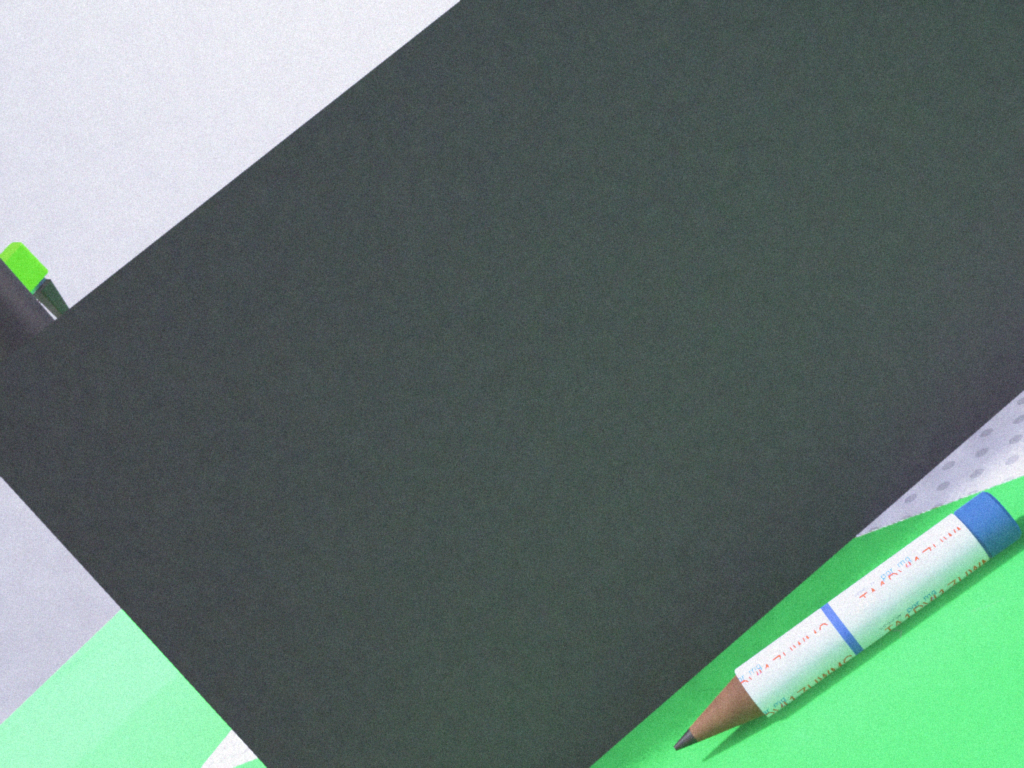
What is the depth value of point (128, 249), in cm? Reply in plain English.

From the lens, point (128, 249) is about 364.4 cm away.

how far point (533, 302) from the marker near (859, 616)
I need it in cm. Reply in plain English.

Measured point to point, point (533, 302) and the marker near (859, 616) are 13.7 cm apart.

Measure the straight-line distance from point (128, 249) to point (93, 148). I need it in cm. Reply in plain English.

Point (128, 249) and point (93, 148) sit about 30.5 cm from each other.

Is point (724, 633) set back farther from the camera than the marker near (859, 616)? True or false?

true

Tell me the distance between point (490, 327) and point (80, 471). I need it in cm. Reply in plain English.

The estimated distance from point (80, 471) to point (490, 327) is 13.3 cm.

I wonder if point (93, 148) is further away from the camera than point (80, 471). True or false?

true

